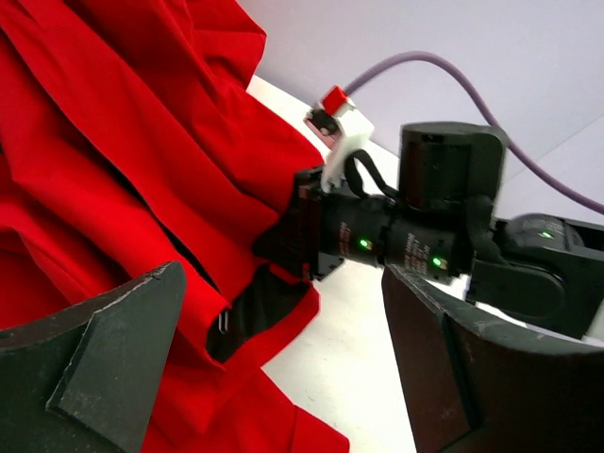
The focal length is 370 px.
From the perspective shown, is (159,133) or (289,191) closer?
(159,133)

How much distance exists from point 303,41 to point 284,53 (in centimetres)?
3.7

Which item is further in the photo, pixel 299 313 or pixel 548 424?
pixel 299 313

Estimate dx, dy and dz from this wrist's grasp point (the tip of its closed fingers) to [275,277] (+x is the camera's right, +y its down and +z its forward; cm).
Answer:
(-1.5, 3.3, 23.9)

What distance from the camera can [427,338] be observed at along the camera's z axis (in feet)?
0.324

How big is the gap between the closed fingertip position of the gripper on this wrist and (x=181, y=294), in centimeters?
4.2

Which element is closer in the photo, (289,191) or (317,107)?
(317,107)

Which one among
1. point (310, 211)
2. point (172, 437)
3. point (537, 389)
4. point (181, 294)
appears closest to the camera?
point (537, 389)

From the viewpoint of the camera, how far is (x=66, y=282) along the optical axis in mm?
223

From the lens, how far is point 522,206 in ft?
2.854

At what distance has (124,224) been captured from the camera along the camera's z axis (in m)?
0.252

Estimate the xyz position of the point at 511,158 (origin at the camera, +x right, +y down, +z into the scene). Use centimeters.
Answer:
(51.1, -17.0, 86.5)

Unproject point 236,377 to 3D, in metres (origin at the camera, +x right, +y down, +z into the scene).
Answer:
(-0.045, 0.112, 0.282)

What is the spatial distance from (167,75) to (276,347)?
28.5cm

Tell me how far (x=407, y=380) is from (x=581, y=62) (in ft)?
2.732

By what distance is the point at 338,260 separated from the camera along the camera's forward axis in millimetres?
347

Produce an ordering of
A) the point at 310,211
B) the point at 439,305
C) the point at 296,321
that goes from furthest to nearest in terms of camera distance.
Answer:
the point at 296,321 → the point at 310,211 → the point at 439,305

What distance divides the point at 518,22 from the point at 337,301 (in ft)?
1.868

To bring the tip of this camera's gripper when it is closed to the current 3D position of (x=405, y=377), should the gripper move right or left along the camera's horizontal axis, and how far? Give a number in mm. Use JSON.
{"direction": "right", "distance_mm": 41}

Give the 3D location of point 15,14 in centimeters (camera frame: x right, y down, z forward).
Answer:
(-20.6, -15.9, 27.2)

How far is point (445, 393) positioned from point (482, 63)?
74.5cm

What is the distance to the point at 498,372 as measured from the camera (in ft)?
0.210

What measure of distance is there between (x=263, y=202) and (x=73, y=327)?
31.9 centimetres

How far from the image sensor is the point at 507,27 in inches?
24.48

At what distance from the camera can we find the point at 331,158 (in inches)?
11.95

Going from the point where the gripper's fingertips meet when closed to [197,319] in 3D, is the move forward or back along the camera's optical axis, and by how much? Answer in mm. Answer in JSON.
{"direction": "forward", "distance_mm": 88}

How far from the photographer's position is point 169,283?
13.5 cm
